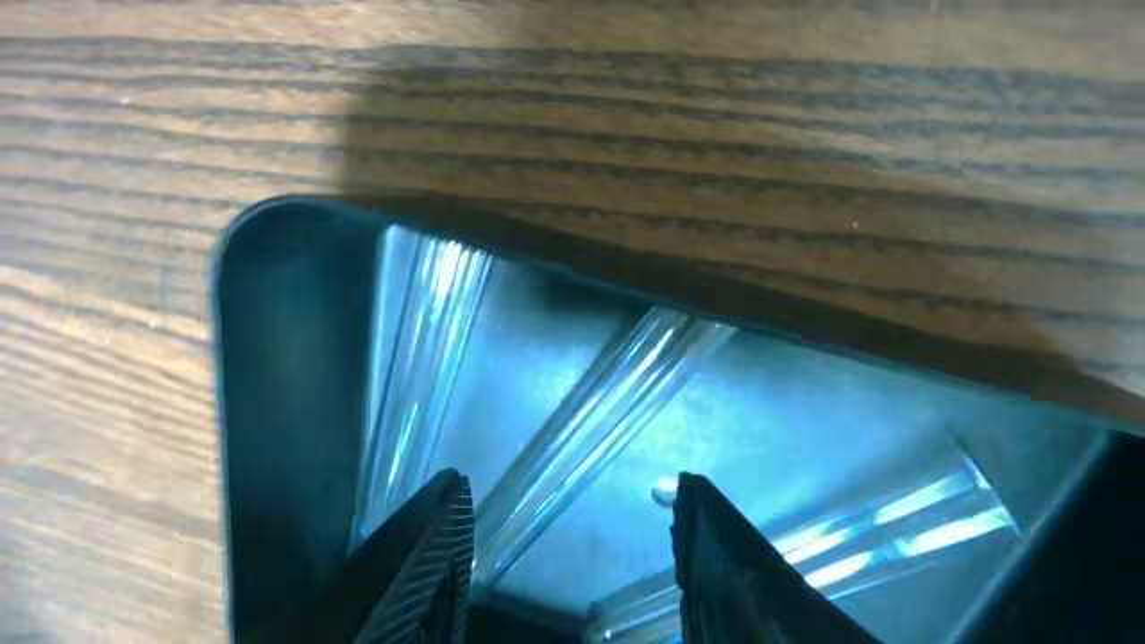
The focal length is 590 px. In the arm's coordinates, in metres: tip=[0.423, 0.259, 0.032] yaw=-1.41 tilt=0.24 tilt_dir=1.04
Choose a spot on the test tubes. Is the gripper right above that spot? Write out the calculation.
Test tubes: pixel (600, 403)
Going straight down, the gripper lands at: (609, 388)
Gap right in the picture: about -0.002 m
Gap up in the picture: about -0.005 m
Picture right, in the arm's axes = (cos(yaw), sin(yaw)) = (cos(-1.41), sin(-1.41)) = (0.160, -0.987)
Picture up, in the arm's axes = (-sin(yaw), cos(yaw)) = (0.987, 0.160)
Move = gap right * picture right + gap up * picture up = -0.002 * (0.160, -0.987) + (-0.005) * (0.987, 0.160) = (-0.005, 0.001) m
Goal = tip + move = (0.423, 0.259) + (-0.005, 0.001) = (0.418, 0.260) m
Length of the move = sqrt((-0.005)^2 + 0.001^2) = 0.005 m
Lined up (within 0.02 m)? 0.005 < 0.02, so yes
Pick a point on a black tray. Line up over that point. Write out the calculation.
Black tray: pixel (269, 446)
Going straight down, the gripper lands at: (609, 388)
Gap right in the picture: about -0.071 m
Gap up in the picture: about -0.008 m
Picture right, in the arm's axes = (cos(yaw), sin(yaw)) = (cos(-1.41), sin(-1.41)) = (0.160, -0.987)
Picture up, in the arm's axes = (-sin(yaw), cos(yaw)) = (0.987, 0.160)
Move = gap right * picture right + gap up * picture up = -0.071 * (0.160, -0.987) + (-0.008) * (0.987, 0.160) = (-0.019, 0.069) m
Goal = tip + move = (0.423, 0.259) + (-0.019, 0.069) = (0.404, 0.328) m
Length of the move = sqrt((-0.019)^2 + 0.069^2) = 0.072 m
Lined up to begin with (within 0.02 m)? 0.072 >= 0.02, so no
